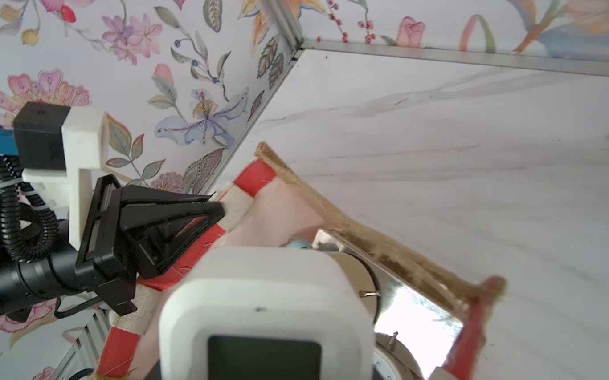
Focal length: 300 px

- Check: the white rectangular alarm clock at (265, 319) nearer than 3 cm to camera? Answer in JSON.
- {"value": false}
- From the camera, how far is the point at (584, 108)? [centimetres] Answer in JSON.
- {"value_cm": 40.9}
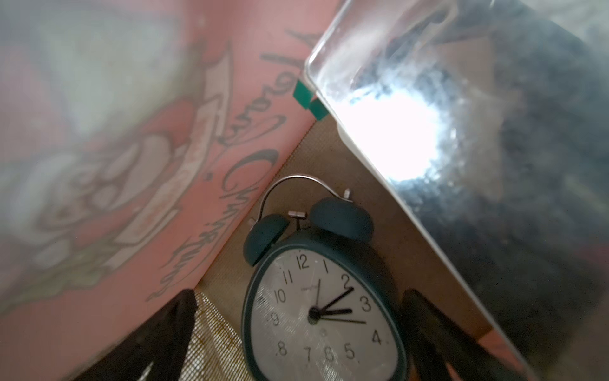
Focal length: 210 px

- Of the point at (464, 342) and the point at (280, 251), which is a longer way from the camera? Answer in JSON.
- {"value": "point at (280, 251)"}
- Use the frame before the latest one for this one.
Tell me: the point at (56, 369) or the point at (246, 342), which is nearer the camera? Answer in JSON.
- {"value": "point at (246, 342)"}
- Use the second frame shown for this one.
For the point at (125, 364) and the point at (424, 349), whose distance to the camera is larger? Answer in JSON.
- {"value": "point at (424, 349)"}
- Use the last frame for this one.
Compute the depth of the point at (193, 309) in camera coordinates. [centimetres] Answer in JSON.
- {"value_cm": 9.6}
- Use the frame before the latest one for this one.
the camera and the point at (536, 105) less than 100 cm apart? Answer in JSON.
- {"value": true}
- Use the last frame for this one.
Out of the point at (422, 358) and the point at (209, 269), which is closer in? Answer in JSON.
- {"value": "point at (422, 358)"}
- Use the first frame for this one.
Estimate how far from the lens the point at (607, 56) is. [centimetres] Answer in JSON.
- {"value_cm": 44.6}
